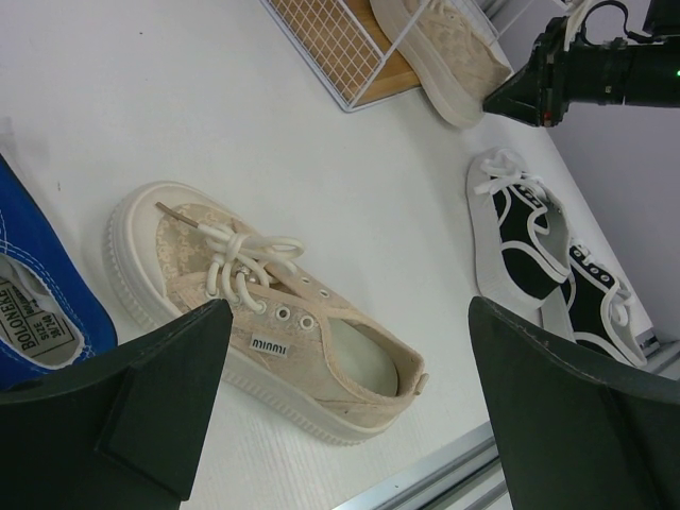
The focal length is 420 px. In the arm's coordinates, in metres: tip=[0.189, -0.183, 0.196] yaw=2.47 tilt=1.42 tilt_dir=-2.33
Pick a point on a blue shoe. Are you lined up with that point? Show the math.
Blue shoe: at (34, 286)
Spot straight below the gripper: (218, 397)
Error right in the picture ≈ -0.120 m
Error up in the picture ≈ 0.040 m
Picture right, in the arm's axes = (cos(yaw), sin(yaw)) = (cos(2.47), sin(2.47)) = (-0.783, 0.622)
Picture up, in the arm's axes = (-sin(yaw), cos(yaw)) = (-0.622, -0.783)
Move = error right · picture right + error up · picture up = -0.120 · (-0.783, 0.622) + 0.040 · (-0.622, -0.783) = (0.069, -0.106) m
Target = tip + move = (0.189, -0.183) + (0.069, -0.106) = (0.258, -0.289) m
Length of the move = √(0.069² + (-0.106)²) = 0.126 m
Lined up (within 0.02 m)? 0.126 ≥ 0.02, so no
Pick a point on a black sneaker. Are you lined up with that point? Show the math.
Black sneaker: at (521, 227)
Spot straight below the gripper: (218, 397)
Error right in the picture ≈ 0.280 m
Error up in the picture ≈ 0.194 m
Picture right, in the arm's axes = (cos(yaw), sin(yaw)) = (cos(2.47), sin(2.47)) = (-0.783, 0.622)
Picture up, in the arm's axes = (-sin(yaw), cos(yaw)) = (-0.622, -0.783)
Move = error right · picture right + error up · picture up = 0.280 · (-0.783, 0.622) + 0.194 · (-0.622, -0.783) = (-0.340, 0.022) m
Target = tip + move = (0.189, -0.183) + (-0.340, 0.022) = (-0.151, -0.161) m
Length of the move = √((-0.340)² + 0.022²) = 0.341 m
Lined up (within 0.02 m)? 0.341 ≥ 0.02, so no
